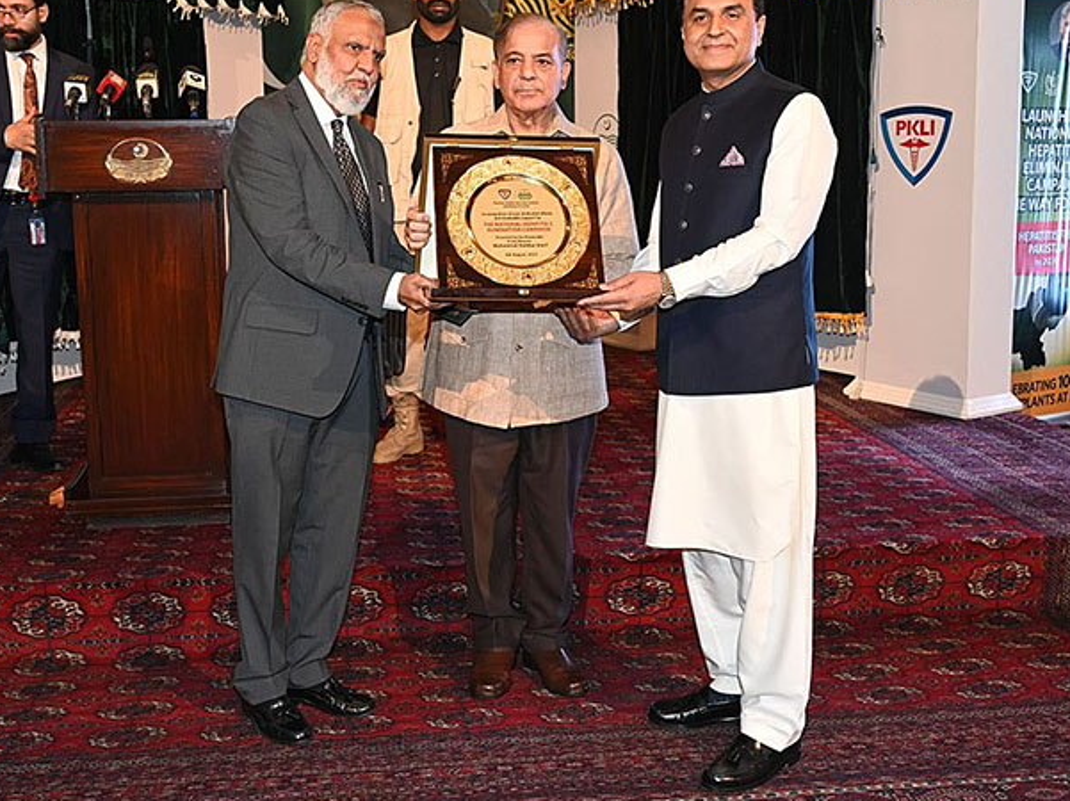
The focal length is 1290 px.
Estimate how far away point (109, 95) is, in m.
3.93
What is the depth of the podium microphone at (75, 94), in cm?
419.5
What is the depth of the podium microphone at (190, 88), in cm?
381.6
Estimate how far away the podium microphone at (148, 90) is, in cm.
378.7
